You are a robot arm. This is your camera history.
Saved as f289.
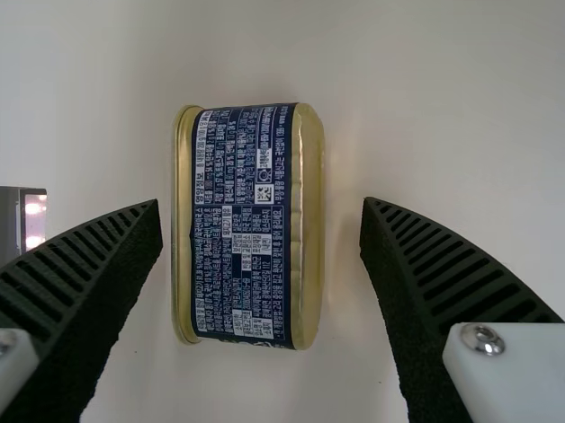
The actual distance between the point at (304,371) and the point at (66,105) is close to 22.6 centimeters.
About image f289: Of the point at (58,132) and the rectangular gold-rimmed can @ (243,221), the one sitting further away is the point at (58,132).
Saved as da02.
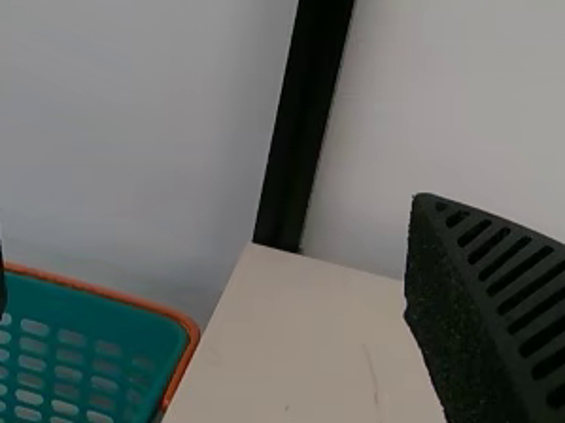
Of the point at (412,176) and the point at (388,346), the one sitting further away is the point at (412,176).
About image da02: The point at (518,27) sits 55.2 centimeters from the camera.
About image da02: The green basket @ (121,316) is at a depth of 58.9 centimeters.
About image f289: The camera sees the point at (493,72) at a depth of 15.8 centimeters.
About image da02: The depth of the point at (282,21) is 57.9 centimeters.
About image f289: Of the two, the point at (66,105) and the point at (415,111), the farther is the point at (66,105).
